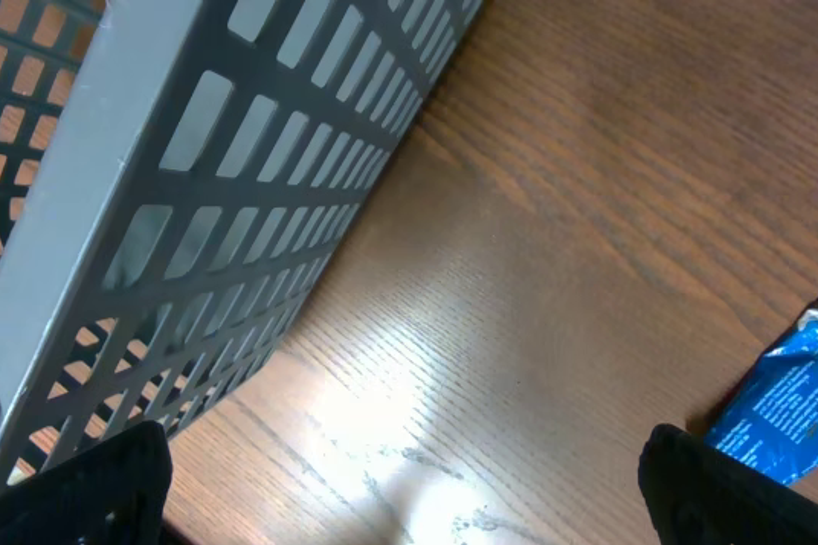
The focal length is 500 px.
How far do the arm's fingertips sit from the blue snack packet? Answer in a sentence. The separation between the fingertips and the blue snack packet measures 11.6 in.
